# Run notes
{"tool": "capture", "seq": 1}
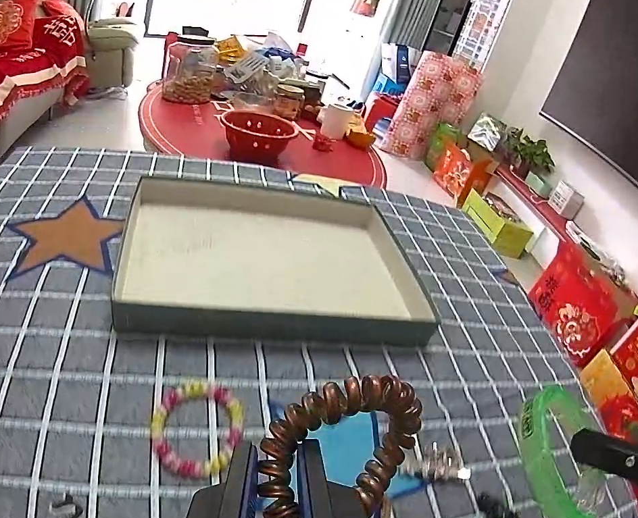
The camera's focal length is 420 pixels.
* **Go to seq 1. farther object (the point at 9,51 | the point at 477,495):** point at 9,51
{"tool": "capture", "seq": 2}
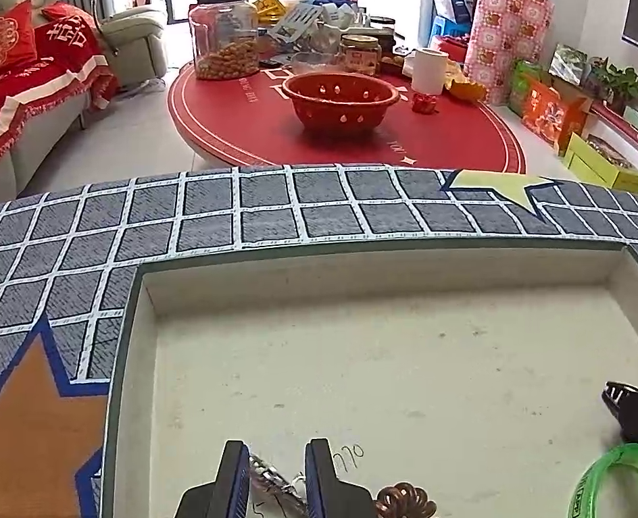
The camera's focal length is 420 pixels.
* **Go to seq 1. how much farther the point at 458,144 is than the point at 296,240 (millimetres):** 2047
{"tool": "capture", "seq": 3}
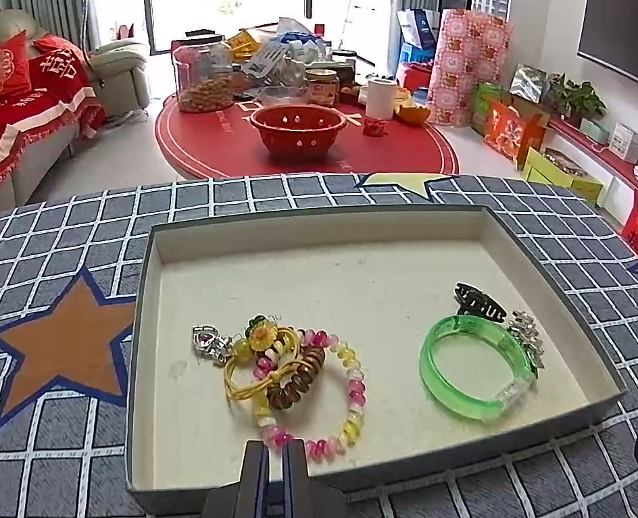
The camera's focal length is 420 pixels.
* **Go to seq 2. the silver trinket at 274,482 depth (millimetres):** 131
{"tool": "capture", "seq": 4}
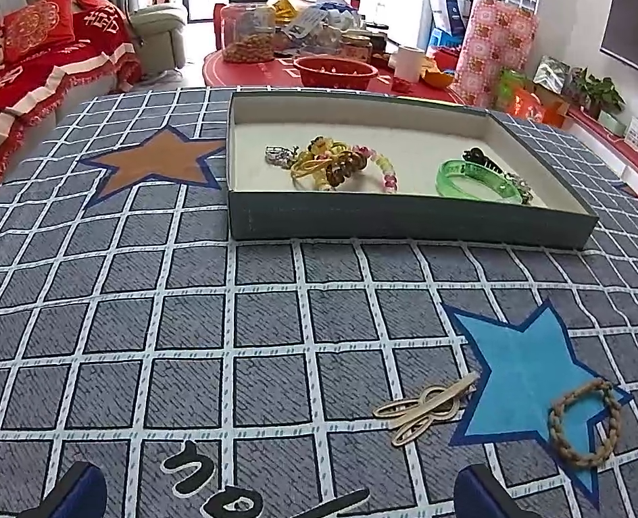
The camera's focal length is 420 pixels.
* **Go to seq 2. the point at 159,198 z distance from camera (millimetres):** 282
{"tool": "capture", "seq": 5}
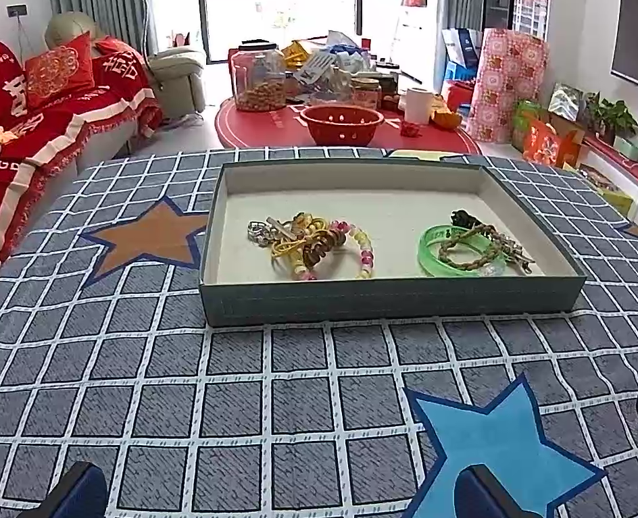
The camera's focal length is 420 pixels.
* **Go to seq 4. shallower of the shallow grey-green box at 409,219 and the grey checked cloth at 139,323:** grey checked cloth
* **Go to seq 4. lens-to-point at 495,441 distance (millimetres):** 167
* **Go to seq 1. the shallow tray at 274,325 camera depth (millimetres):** 328
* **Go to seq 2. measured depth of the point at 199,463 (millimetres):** 139
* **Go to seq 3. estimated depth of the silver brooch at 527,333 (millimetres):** 260
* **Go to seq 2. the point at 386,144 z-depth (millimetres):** 634
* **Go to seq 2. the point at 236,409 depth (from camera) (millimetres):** 158
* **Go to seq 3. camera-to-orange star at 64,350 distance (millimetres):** 241
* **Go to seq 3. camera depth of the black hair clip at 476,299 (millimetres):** 276
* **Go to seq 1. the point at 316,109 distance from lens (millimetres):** 1315
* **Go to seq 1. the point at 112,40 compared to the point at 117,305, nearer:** point at 117,305
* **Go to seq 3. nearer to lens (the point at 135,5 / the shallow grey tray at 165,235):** shallow grey tray at 165,235
